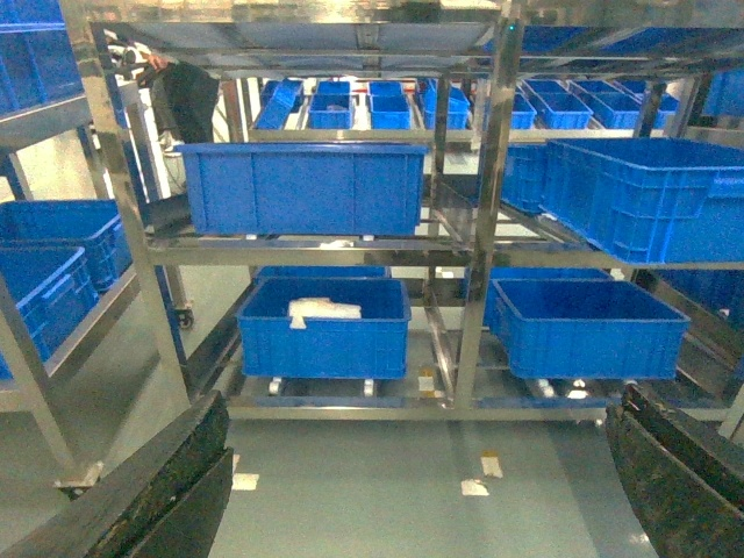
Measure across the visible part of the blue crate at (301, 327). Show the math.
Actual size ≈ 40.1 cm
Edge pixels: (239, 327), (407, 329)
Size in pixels = √((407 − 239)² + (329 − 327)²) = 168 px
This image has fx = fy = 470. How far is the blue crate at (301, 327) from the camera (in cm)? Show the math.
Depth = focal length × actual size ÷ size in pixels = 470 × 40.1 ÷ 168 = 112.2 cm
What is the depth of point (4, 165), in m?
1.50
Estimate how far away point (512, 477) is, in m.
1.25
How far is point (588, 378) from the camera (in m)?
1.27
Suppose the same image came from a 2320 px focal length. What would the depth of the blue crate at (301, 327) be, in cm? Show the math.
Depth = focal length × actual size ÷ size in pixels = 2320 × 40.1 ÷ 168 = 553.8 cm
